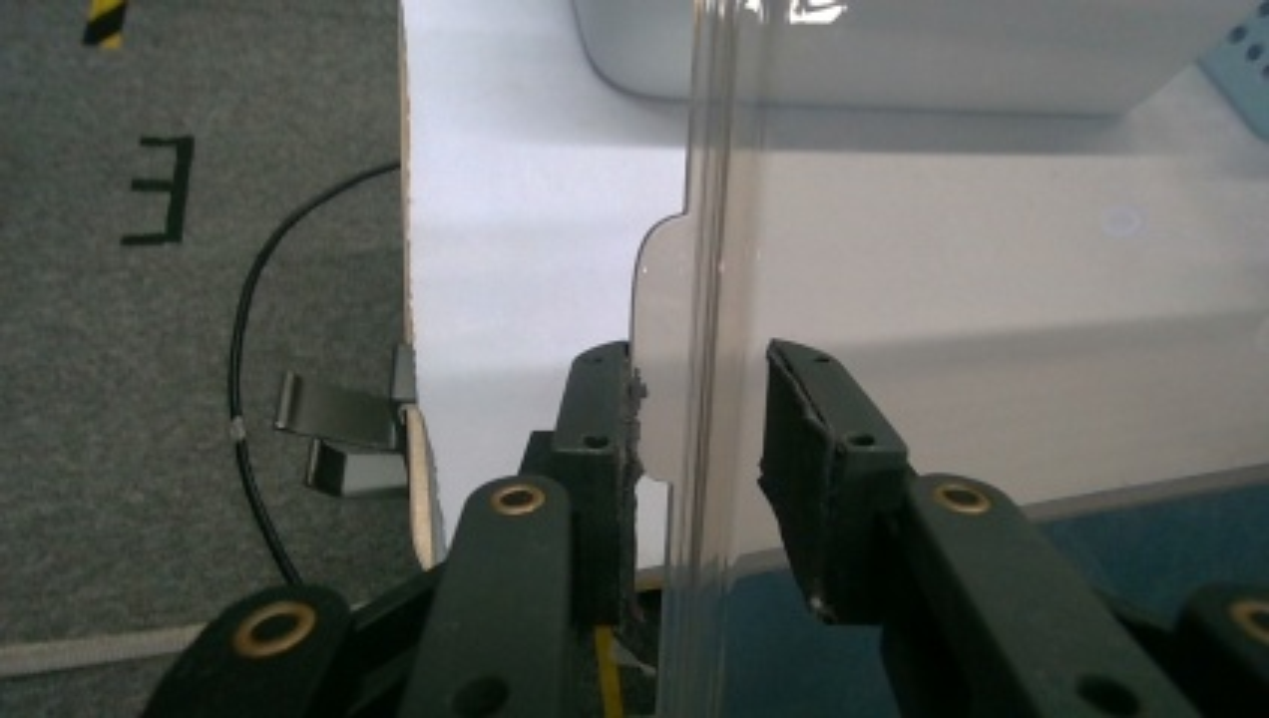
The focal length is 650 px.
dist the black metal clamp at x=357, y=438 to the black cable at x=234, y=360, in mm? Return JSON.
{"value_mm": 719}
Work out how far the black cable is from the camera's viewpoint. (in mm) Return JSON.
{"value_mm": 820}
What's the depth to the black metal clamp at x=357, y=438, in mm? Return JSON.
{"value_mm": 230}
